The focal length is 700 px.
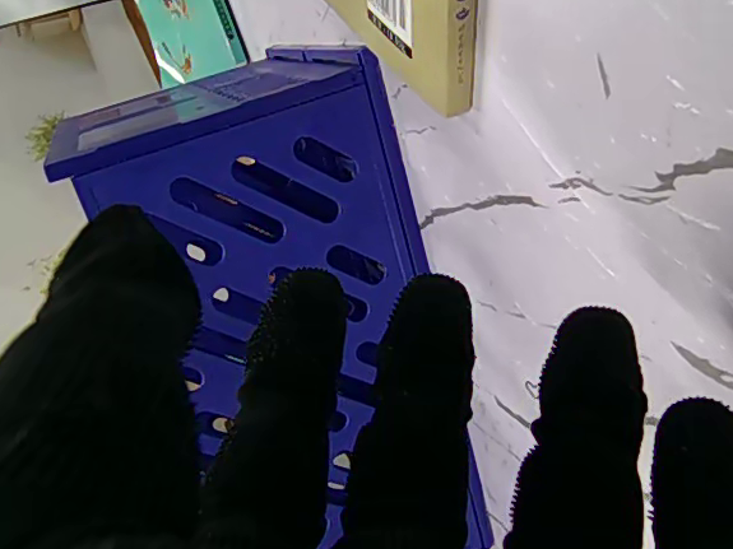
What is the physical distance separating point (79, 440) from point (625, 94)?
0.128 m

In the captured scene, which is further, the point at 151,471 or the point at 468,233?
the point at 468,233

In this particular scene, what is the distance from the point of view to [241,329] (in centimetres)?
28.5

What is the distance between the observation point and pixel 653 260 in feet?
0.518

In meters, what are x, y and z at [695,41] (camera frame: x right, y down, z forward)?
(0.060, -0.042, 0.124)

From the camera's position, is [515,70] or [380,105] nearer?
[515,70]

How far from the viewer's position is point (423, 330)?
13.2cm

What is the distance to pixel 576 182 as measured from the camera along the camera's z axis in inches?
6.88

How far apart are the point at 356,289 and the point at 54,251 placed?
661mm

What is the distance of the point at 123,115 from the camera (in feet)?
1.100

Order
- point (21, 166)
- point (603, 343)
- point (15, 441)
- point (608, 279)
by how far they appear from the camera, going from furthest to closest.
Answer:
1. point (21, 166)
2. point (608, 279)
3. point (603, 343)
4. point (15, 441)

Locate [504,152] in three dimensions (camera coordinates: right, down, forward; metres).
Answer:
(0.041, -0.036, 0.205)

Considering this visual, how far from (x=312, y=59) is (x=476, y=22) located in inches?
5.89

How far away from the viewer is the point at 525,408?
0.260 meters

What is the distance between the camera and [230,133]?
260mm

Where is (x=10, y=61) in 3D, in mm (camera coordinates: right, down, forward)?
(-555, -333, 1108)

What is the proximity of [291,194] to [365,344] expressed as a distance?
74 millimetres

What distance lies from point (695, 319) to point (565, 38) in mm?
70

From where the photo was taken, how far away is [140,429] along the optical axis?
2.60 inches

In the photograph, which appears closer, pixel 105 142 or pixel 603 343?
pixel 603 343

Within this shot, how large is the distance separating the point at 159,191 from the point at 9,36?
109.0 centimetres

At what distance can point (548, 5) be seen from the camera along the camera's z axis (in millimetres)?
158

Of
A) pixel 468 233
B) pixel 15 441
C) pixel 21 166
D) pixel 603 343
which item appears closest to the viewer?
pixel 15 441
